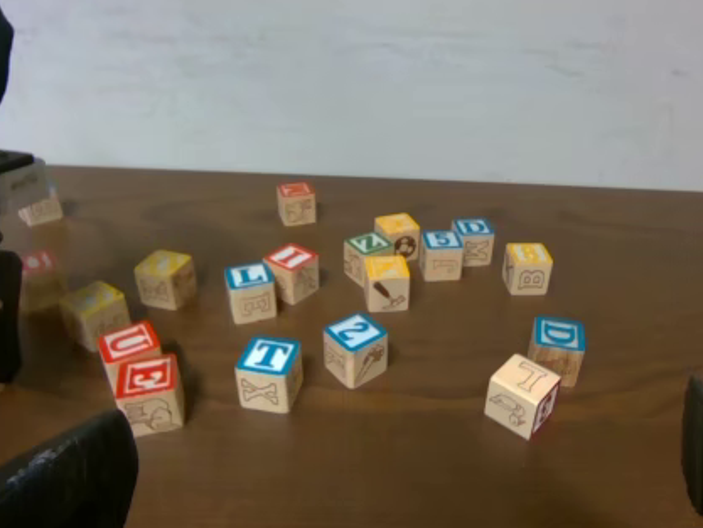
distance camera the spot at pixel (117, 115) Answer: 61.2 centimetres
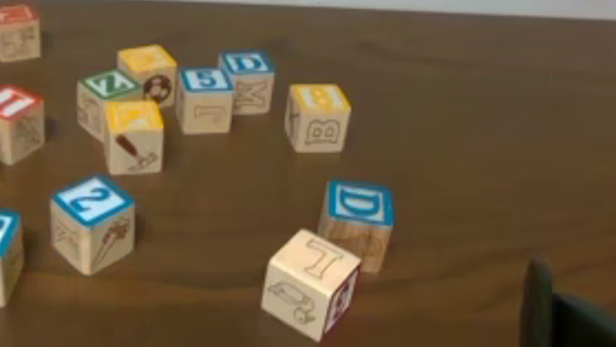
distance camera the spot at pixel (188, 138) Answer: 43.8 centimetres
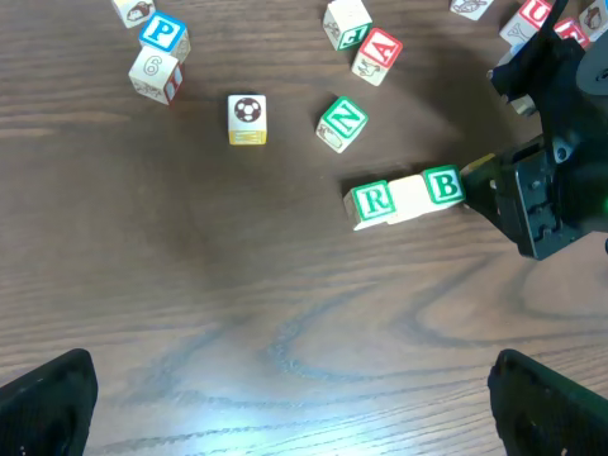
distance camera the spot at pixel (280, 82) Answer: 36.5 centimetres
